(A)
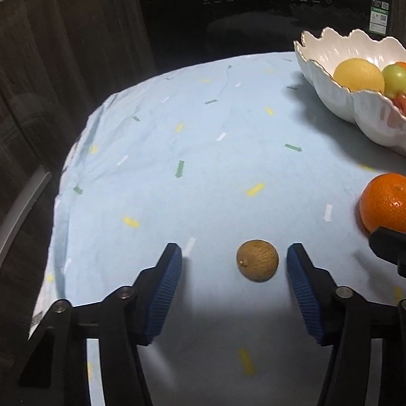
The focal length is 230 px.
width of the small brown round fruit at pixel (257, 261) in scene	2 cm
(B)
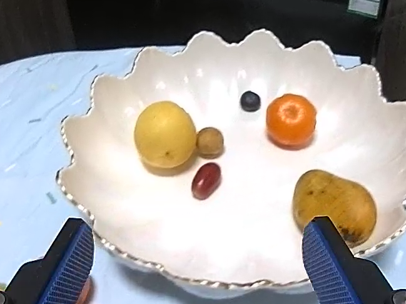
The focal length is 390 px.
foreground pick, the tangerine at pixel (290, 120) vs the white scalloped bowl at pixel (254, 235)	the white scalloped bowl
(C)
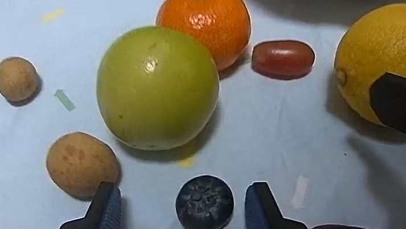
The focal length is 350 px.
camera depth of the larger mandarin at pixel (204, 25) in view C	15 cm
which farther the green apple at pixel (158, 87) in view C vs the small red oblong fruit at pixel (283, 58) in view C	the small red oblong fruit
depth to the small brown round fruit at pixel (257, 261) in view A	12 cm
